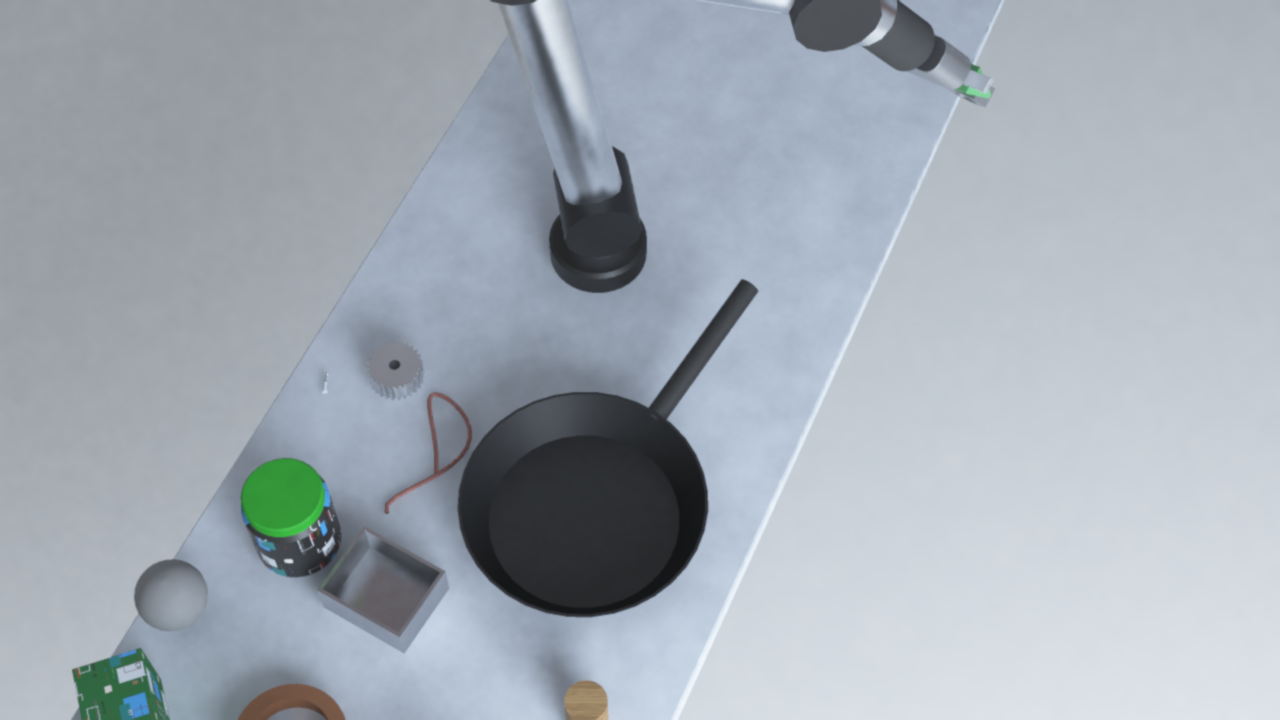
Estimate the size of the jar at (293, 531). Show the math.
True size ~ 11.7 cm
Endpoints: (271, 461), (308, 574)
Apparent size = sqrt((308 - 271)**2 + (574 - 461)**2) = 119 px
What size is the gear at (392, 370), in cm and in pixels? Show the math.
True size ~ 5.5 cm
Endpoints: (368, 376), (422, 365)
Apparent size = sqrt((422 - 368)**2 + (376 - 365)**2) = 55 px
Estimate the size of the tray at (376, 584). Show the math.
True size ~ 10.4 cm
Endpoints: (338, 562), (430, 615)
Apparent size = sqrt((430 - 338)**2 + (615 - 562)**2) = 106 px
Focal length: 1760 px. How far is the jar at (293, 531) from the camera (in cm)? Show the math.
Distance from the camera = focal length * true size / apparent size = 1760 * 11.7 / 119 = 173.0 cm
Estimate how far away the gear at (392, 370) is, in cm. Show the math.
Distance from the camera = focal length * true size / apparent size = 1760 * 5.5 / 55 = 176.0 cm
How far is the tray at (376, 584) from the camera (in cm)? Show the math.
Distance from the camera = focal length * true size / apparent size = 1760 * 10.4 / 106 = 172.7 cm
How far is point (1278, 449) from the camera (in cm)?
245.2
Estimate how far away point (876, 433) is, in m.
2.462
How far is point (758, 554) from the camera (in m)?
2.367
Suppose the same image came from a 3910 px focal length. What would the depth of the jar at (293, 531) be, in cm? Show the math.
Distance from the camera = focal length * true size / apparent size = 3910 * 11.7 / 119 = 384.4 cm
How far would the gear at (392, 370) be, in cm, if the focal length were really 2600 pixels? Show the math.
Distance from the camera = focal length * true size / apparent size = 2600 * 5.5 / 55 = 260.0 cm
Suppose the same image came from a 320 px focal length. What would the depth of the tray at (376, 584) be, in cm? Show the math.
Distance from the camera = focal length * true size / apparent size = 320 * 10.4 / 106 = 31.4 cm
